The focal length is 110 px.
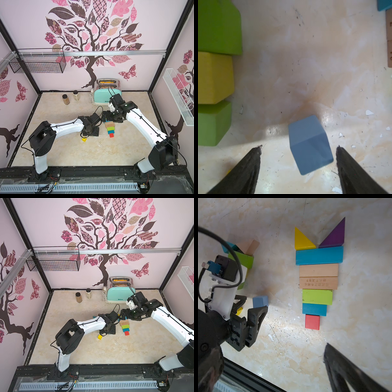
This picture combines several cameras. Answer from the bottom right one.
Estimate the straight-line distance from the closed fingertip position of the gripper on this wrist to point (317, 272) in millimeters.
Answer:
187

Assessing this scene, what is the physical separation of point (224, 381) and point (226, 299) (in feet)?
1.219

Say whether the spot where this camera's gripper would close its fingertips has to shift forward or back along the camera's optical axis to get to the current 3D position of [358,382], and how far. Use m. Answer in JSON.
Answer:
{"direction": "back", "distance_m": 0.025}

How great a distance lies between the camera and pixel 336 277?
24.0 centimetres

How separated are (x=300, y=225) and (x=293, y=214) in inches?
1.16

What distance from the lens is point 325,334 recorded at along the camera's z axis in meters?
0.275

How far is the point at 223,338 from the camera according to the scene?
6.45 inches

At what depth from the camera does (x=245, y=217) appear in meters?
0.265

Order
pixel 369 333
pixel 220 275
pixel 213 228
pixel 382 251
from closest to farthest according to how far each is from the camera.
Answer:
pixel 220 275 → pixel 382 251 → pixel 369 333 → pixel 213 228

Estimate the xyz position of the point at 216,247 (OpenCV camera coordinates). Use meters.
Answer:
(-0.244, -0.139, 0.291)

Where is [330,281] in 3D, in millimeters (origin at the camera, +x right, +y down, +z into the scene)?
(69, -26, 243)

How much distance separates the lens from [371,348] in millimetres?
264

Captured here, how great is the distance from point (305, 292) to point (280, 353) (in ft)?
0.581

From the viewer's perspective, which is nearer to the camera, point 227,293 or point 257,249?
point 227,293

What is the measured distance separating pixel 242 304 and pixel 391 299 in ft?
1.048

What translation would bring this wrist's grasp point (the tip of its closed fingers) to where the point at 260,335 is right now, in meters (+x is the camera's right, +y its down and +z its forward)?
(-0.083, 0.063, 0.213)

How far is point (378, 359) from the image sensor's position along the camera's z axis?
0.265 metres

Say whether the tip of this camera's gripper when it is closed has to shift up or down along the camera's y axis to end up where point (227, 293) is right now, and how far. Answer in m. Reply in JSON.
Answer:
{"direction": "up", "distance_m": 0.051}

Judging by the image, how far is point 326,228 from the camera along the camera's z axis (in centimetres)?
24.3

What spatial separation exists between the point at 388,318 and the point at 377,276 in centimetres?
7.8

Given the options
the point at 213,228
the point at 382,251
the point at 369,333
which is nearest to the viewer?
the point at 382,251

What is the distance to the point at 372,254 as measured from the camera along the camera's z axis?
9.39 inches

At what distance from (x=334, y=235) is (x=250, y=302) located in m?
0.246

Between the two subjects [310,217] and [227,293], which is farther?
[310,217]

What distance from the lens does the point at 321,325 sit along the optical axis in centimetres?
27.3

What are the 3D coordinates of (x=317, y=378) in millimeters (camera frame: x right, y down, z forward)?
(52, 192, 294)

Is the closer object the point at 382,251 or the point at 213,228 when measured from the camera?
the point at 382,251
